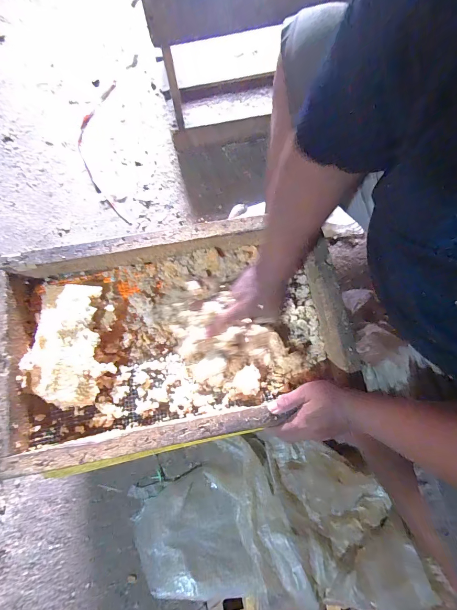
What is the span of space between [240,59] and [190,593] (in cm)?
129.0

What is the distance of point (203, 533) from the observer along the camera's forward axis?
0.61 m

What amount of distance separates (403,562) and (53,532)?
0.74m

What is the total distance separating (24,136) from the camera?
0.91 m

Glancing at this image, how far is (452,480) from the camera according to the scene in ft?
0.95

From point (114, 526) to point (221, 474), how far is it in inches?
10.99

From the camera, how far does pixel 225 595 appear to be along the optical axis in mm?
548

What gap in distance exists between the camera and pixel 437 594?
0.49 m

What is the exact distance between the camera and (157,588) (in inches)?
21.93

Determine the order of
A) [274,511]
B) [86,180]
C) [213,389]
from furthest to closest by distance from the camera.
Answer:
[86,180]
[274,511]
[213,389]

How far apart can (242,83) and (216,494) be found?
3.658ft

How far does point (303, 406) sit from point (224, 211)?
60.5 centimetres

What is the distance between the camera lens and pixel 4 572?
61.7 centimetres

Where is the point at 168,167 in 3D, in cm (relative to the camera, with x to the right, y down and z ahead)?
(-17.8, -39.8, 89.7)

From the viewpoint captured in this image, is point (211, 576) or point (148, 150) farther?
point (148, 150)

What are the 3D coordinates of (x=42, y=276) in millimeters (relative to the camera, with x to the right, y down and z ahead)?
(-360, -51, 565)

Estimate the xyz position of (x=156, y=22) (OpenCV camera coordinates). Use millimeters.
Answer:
(-133, -513, 576)

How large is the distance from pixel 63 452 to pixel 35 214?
2.303 ft

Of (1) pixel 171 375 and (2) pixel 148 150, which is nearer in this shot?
(1) pixel 171 375

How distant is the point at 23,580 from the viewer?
24.10 inches

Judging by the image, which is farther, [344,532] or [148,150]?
[148,150]

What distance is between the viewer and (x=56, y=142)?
90.4 cm

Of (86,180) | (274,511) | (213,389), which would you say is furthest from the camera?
(86,180)
